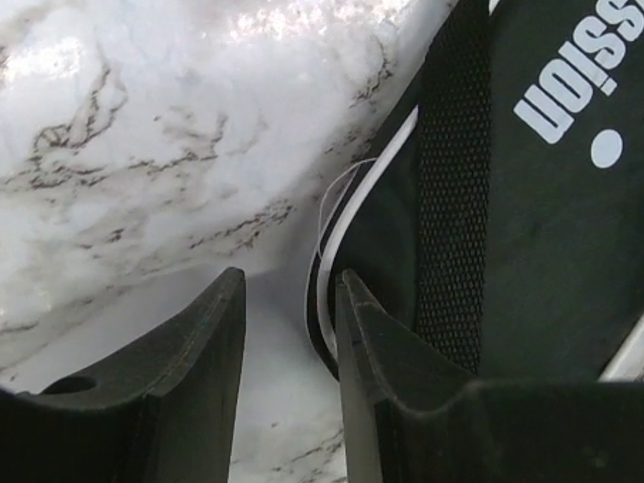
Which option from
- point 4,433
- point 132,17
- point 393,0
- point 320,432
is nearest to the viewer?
point 4,433

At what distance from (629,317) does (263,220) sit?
0.117m

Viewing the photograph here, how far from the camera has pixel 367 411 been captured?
70 millimetres

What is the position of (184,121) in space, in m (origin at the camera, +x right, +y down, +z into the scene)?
(-0.037, -0.032, 0.147)

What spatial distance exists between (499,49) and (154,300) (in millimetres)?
116

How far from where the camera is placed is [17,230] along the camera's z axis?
13.9cm

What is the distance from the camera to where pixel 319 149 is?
0.533ft

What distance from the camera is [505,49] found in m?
0.146

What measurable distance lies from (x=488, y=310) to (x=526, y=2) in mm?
84

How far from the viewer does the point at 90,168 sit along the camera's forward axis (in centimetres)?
14.1

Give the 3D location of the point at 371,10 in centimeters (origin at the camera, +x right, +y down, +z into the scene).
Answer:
(1.4, -6.7, 15.9)

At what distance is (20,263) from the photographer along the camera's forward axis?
5.53 inches

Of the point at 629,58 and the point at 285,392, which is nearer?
the point at 629,58

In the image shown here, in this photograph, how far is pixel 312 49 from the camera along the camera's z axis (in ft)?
0.508

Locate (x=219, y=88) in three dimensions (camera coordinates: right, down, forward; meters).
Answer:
(-0.028, -0.041, 0.149)

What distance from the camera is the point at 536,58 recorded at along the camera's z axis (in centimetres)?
14.7

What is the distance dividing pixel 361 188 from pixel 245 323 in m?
0.048

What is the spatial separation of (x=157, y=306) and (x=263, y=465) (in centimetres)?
6.4

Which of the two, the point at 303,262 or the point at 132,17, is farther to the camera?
the point at 303,262

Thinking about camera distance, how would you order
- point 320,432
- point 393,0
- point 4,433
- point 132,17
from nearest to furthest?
point 4,433
point 132,17
point 393,0
point 320,432

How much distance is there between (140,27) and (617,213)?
0.142 metres

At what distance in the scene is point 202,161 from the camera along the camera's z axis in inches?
5.95

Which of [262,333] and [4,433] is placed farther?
[262,333]
